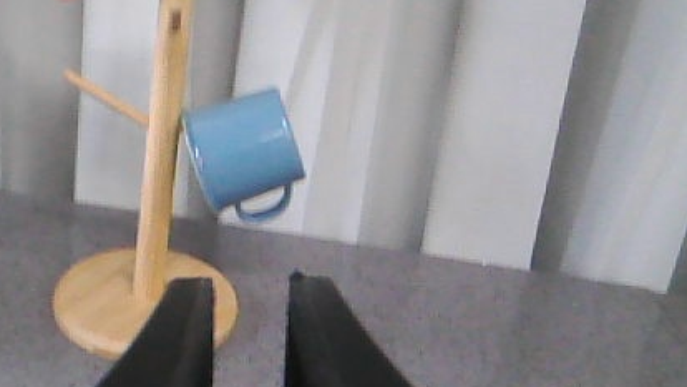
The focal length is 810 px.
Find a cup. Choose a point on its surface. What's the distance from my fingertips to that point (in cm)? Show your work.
Where the fingertips would meet: pixel (264, 362), depth ≈ 11.7 cm
Cup: pixel (241, 140), depth ≈ 52.4 cm
Ahead = object depth − fingertip depth = 52.4 − 11.7 = 40.7 cm
Right of the fingertips ≈ -1.3 cm
Down from the fingertips ≈ -3.2 cm
Straight-line distance = √(ahead² + right² + down²) = √(40.7² + (-1.3)² + (-3.2)²) = 40.8 cm
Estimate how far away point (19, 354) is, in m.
0.517
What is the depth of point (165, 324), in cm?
9.7
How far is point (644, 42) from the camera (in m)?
0.639
